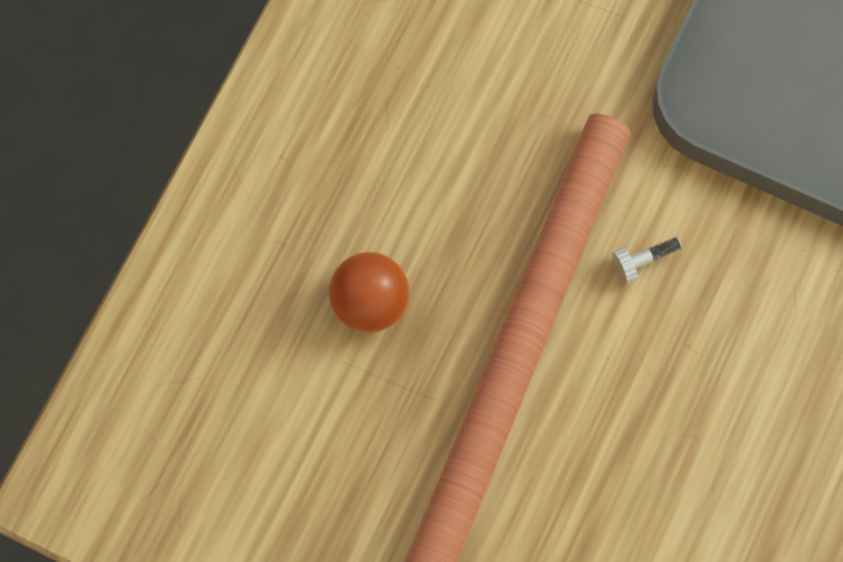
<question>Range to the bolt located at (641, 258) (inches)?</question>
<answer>The photo places the bolt located at (641, 258) at a depth of 40.2 inches.</answer>
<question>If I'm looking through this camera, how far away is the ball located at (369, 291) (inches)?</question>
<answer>From the lens, the ball located at (369, 291) is about 38.8 inches away.</answer>
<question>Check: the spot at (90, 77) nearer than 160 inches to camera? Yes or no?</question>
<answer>yes</answer>
